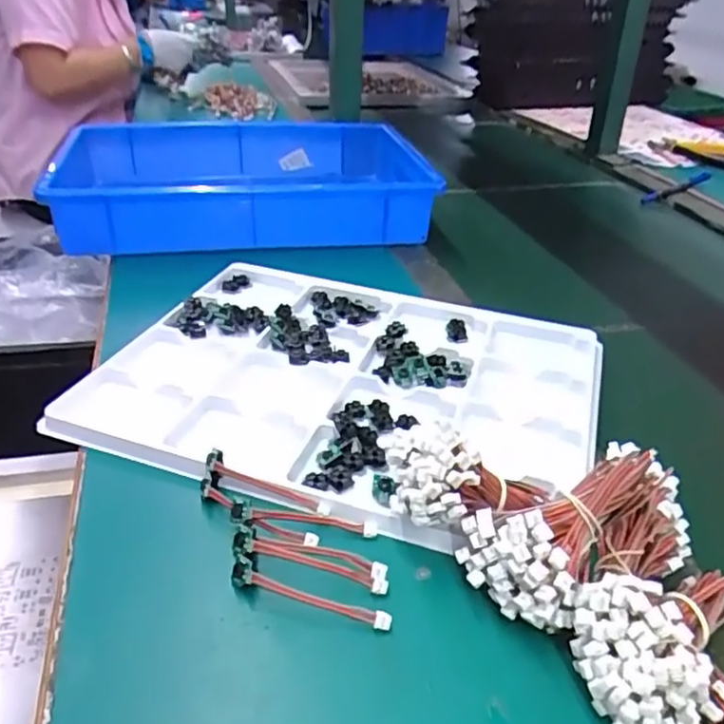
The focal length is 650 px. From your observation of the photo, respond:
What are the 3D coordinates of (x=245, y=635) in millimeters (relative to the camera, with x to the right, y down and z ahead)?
(-58, 137, 324)

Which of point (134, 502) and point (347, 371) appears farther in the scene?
point (347, 371)

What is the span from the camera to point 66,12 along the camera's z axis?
41.17 inches

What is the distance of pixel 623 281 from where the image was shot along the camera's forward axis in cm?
128.1

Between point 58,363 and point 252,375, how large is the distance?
1.851 feet

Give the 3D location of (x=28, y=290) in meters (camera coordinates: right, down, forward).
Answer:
(-0.552, -0.119, 1.069)

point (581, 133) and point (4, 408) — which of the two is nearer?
point (4, 408)

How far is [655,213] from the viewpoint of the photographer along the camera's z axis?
977mm

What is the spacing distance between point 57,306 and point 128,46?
1.699ft

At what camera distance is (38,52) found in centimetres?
114.0

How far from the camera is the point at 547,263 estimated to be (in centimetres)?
86.0

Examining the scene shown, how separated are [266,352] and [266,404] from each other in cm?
6.9

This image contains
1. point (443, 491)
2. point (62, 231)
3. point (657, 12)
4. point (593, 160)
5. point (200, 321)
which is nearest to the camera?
point (443, 491)

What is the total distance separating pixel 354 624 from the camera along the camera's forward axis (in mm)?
329

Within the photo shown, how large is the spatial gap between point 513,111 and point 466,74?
177 mm

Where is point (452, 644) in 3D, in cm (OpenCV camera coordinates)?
(4.5, 14.2, 32.5)

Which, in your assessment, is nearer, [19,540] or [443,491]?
[443,491]

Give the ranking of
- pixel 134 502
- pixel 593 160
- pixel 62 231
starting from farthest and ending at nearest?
pixel 593 160, pixel 62 231, pixel 134 502

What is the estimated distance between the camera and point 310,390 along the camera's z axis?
485mm

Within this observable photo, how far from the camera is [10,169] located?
1.262 m

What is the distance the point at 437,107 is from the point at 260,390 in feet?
4.551

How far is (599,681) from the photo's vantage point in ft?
0.944

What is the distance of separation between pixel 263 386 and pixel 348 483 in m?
0.120
